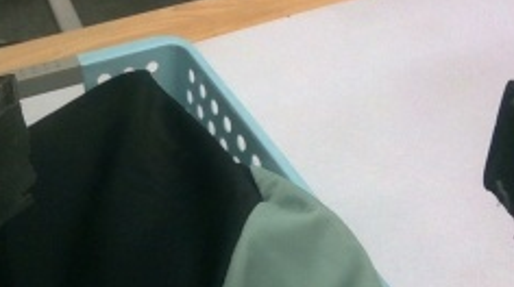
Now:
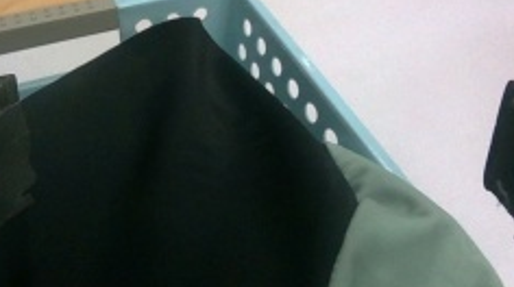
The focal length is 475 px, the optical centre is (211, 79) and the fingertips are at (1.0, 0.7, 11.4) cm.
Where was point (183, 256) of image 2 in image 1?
[126, 254]
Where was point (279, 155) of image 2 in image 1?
[205, 175]
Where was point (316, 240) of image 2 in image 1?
[223, 233]
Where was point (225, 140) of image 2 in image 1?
[162, 164]
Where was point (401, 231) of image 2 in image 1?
[289, 223]
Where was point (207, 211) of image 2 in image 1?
[145, 220]
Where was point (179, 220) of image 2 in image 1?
[123, 228]
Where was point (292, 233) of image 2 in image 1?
[207, 230]
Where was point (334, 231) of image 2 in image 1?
[235, 225]
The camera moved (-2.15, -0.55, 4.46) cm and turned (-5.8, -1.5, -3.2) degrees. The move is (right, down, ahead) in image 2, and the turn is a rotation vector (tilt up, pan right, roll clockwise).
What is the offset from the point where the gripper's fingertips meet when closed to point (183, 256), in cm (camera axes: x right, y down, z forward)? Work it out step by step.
Match in image 1: (126, 254)
Lens distortion: small
Corrected for the turn = (126, 254) rotated by (5.8, 1.5, 3.2) degrees = (133, 196)
Disparity in y = 196 − 256 = -60 px
Pixels from centre = 196 − 79 = 117 px
Depth = (focal length × move down − pixels from centre × move ahead) ÷ disparity = (475 × (-0.55) − 117 × 4.46) ÷ (-60) = (-261.25 − 521.82) ÷ (-60) = -783.07 ÷ (-60) = 13.1 cm
Right of the camera = (x − centre x) × depth ÷ focal length = (183 − 211) × 13.1 ÷ 475 = -0.8 cm
Down from the camera = (y − centre y) × depth ÷ focal length = (256 − 79) × 13.1 ÷ 475 = 4.9 cm
Offset = (right, down, depth) − fingertips = (-0.8, 4.9, 13.1) − (1.0, 0.7, 11.4) = (-1.8, 4.2, 1.7) cm
Between the fingers? no
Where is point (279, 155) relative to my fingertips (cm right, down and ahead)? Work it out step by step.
Match in image 1: (205, 175)
Lens distortion: small
Corrected for the turn = (205, 175) rotated by (5.8, 1.5, 3.2) degrees = (213, 126)
Disparity in x = 213 − 279 = -66 px
Pixels from centre = 213 − 211 = 2 px
Depth = (focal length × move right − pixels from centre × move ahead) ÷ disparity = (475 × (-2.15) − 2 × 4.46) ÷ (-66) = (-1021.25 − 8.92) ÷ (-66) = -1030.17 ÷ (-66) = 15.6 cm
Right of the camera = (x − centre x) × depth ÷ focal length = (279 − 211) × 15.6 ÷ 475 = 2.2 cm
Down from the camera = (y − centre y) × depth ÷ focal length = (155 − 79) × 15.6 ÷ 475 = 2.5 cm
Offset = (right, down, depth) − fingertips = (2.2, 2.5, 15.6) − (1.0, 0.7, 11.4) = (1.2, 1.8, 4.2) cm
Between the fingers? no
